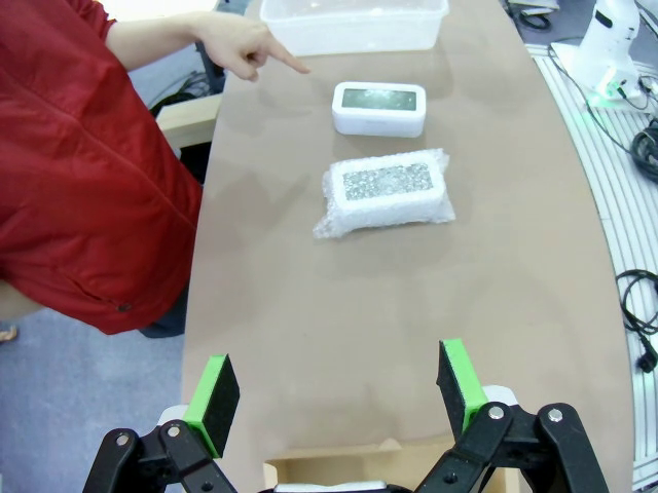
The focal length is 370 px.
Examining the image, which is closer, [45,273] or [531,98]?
[45,273]

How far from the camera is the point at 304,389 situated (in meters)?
0.422

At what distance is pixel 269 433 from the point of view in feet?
1.329

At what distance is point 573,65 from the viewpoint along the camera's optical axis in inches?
28.63

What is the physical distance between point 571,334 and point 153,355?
1517mm

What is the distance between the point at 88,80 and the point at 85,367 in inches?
60.56

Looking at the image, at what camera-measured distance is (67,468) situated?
123.6 cm

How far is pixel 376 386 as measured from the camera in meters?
0.415

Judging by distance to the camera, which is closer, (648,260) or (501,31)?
(648,260)

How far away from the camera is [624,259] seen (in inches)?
22.04

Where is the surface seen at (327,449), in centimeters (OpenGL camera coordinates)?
(-0.6, -22.5, -38.7)

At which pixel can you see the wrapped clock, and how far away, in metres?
[388, 192], 0.447 metres

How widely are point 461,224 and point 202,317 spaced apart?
367 mm

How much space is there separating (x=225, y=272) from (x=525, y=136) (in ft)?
1.649

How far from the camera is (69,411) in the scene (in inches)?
53.13

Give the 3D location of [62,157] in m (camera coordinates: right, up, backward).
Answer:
(-0.330, 0.116, -0.361)

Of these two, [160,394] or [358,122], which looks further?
[160,394]

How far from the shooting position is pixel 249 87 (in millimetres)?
619

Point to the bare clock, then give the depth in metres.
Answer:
[379, 109], 0.509 metres
